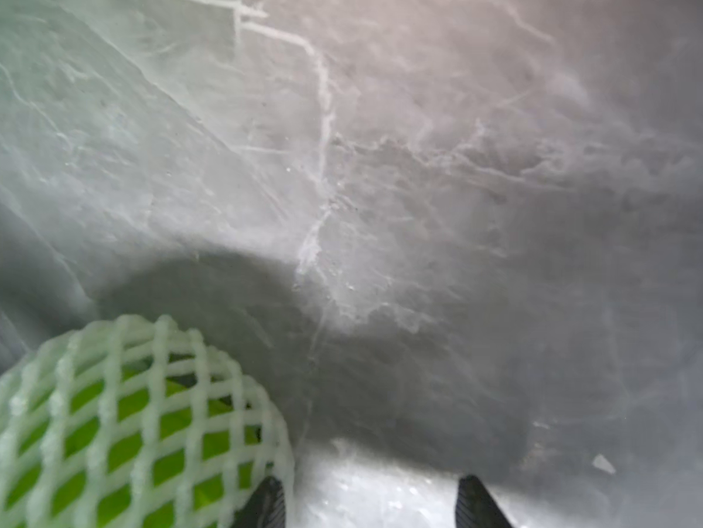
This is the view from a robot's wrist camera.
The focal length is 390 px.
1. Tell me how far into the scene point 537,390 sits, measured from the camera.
About 10.4cm
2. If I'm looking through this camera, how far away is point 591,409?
About 10.1cm
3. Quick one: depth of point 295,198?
About 11.1cm
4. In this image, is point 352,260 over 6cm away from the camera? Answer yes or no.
Yes
